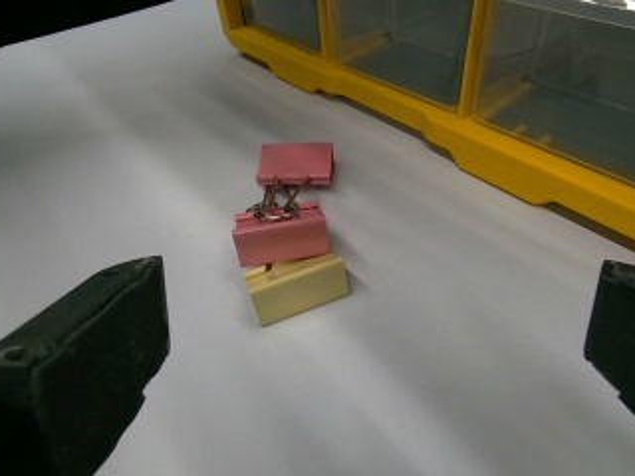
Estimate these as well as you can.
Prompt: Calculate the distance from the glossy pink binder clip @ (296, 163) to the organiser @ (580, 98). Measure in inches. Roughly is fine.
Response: My estimate is 6 in.

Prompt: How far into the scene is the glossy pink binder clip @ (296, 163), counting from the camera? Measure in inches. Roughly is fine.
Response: Maybe 10 in.

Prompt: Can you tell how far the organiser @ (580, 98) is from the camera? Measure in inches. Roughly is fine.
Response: I'd estimate 8 in.

